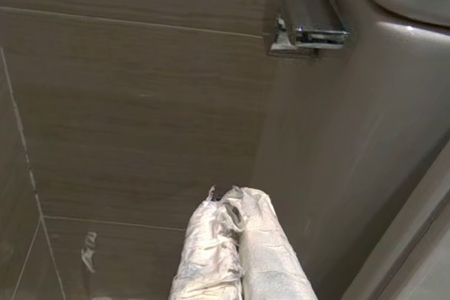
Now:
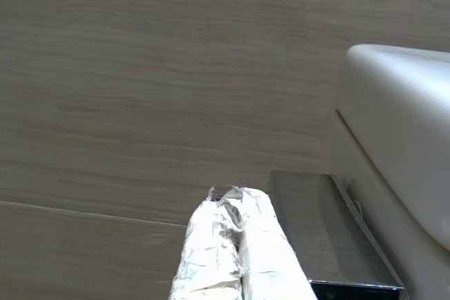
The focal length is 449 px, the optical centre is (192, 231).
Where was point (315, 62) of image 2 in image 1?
out of view
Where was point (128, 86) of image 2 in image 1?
out of view
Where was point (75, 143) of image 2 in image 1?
out of view
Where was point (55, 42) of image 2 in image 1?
out of view
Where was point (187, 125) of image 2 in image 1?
out of view
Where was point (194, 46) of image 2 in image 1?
out of view
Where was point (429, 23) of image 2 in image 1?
out of view
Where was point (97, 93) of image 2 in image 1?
out of view
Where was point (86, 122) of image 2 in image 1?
out of view
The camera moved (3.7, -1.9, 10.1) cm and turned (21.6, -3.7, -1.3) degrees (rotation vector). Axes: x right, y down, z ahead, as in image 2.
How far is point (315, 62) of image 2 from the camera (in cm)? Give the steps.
Same point in image 1: out of view, so can't triangulate
Depth ≈ 38.3 cm
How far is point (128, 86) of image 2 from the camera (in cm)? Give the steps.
Same point in image 1: out of view, so can't triangulate
Depth ≈ 38.0 cm
